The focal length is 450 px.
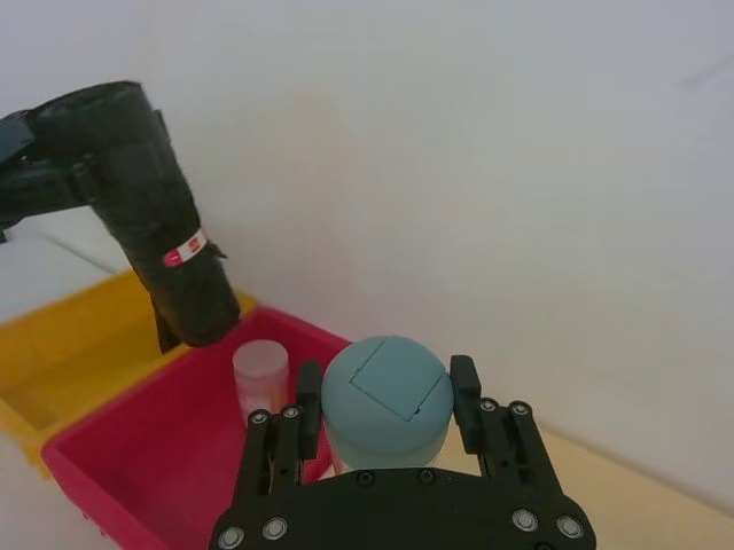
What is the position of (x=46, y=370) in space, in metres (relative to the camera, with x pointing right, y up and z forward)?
(-0.347, -0.103, 0.480)

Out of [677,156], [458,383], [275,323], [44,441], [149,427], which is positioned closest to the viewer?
[458,383]

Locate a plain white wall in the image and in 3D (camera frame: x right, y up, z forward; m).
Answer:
[482,160], at (0.079, 0.080, 0.315)

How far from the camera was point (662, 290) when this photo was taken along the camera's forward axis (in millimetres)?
287

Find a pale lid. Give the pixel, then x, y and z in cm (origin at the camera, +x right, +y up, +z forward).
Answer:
(258, 372), at (-9.6, -8.5, 39.1)

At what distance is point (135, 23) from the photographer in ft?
1.427

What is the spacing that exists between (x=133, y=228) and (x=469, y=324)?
0.858ft

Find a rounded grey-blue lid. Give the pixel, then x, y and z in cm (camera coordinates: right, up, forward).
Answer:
(385, 402), at (0.6, -4.3, 15.3)

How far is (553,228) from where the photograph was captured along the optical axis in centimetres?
30.8

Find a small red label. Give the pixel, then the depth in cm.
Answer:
(184, 250), 25.0 cm

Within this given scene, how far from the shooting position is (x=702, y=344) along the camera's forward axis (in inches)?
11.19

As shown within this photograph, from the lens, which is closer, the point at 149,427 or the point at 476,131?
the point at 476,131

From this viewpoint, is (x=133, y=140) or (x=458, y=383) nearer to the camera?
(x=458, y=383)

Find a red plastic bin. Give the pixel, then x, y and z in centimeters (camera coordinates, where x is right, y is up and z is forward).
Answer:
[114, 458], at (-21.5, -15.5, 37.7)

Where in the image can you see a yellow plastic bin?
[63, 354]

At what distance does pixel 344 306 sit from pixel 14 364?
0.343 metres

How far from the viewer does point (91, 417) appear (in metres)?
0.351

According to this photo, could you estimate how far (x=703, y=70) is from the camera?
0.238 metres

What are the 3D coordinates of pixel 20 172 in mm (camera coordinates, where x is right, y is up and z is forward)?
(-147, 44, 189)

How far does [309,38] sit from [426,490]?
343mm

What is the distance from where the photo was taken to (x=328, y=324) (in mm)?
469

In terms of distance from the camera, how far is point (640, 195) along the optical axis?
27.4 centimetres

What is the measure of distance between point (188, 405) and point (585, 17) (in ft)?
1.452
